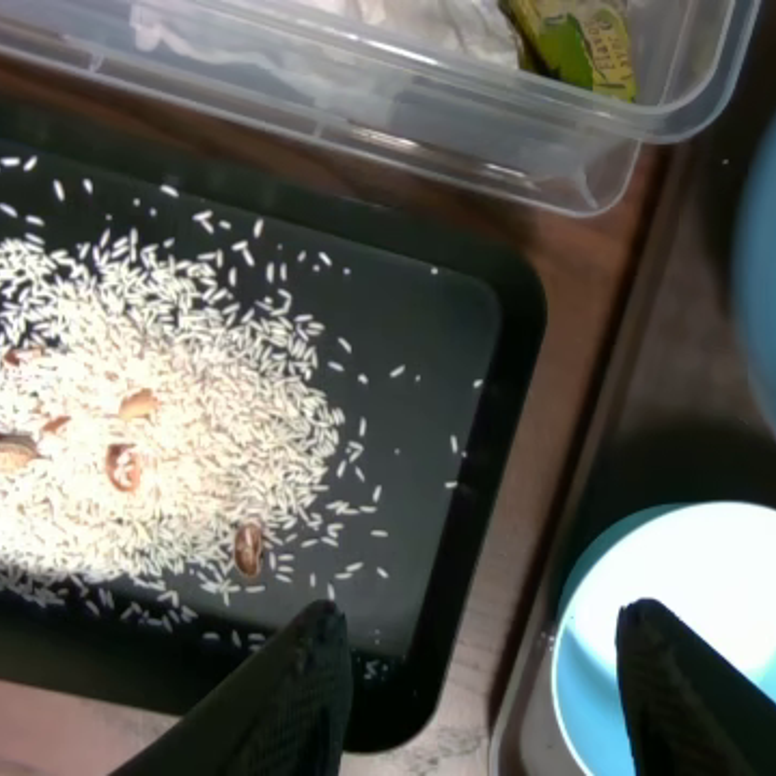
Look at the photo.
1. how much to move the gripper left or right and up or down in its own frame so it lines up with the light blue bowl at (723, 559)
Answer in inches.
Right 4.0 in and down 4.7 in
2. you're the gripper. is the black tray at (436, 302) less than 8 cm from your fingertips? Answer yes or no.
No
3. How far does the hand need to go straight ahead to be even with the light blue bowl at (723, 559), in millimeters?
Approximately 159 mm
